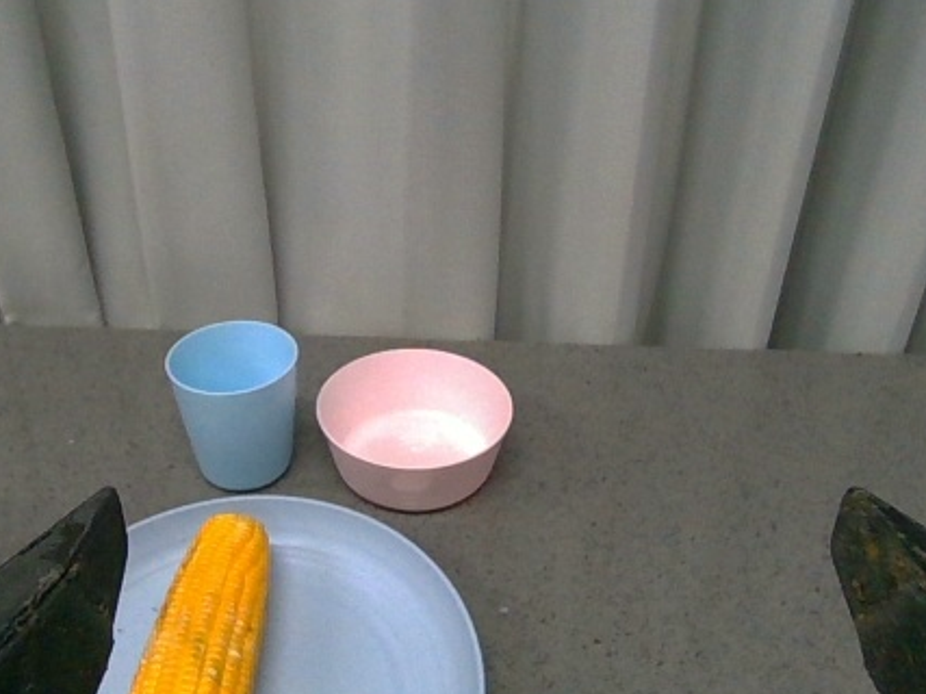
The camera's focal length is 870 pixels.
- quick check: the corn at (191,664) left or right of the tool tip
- left
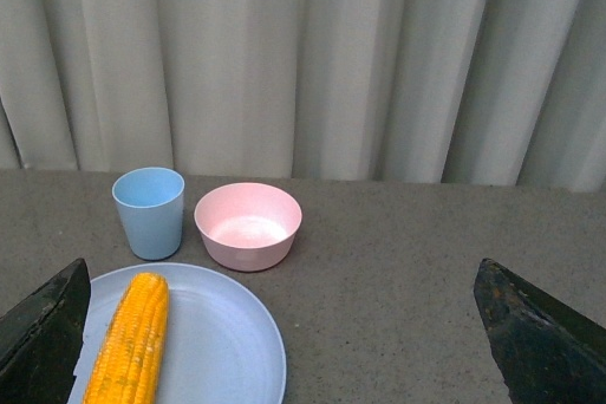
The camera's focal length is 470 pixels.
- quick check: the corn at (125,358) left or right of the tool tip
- left
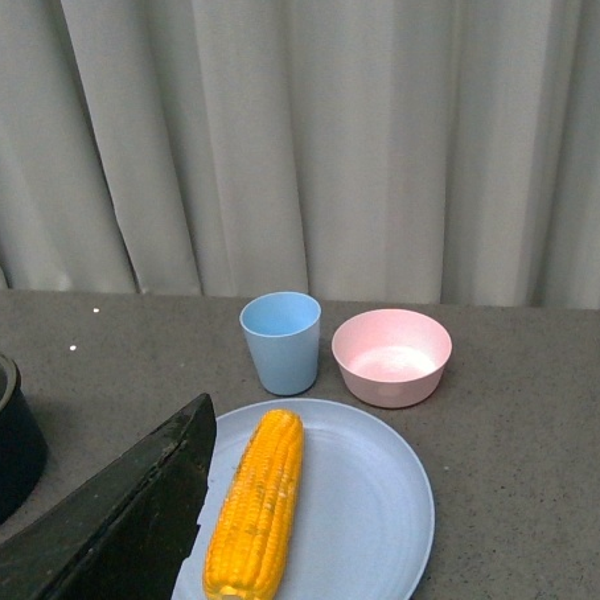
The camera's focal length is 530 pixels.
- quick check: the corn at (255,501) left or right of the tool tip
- left
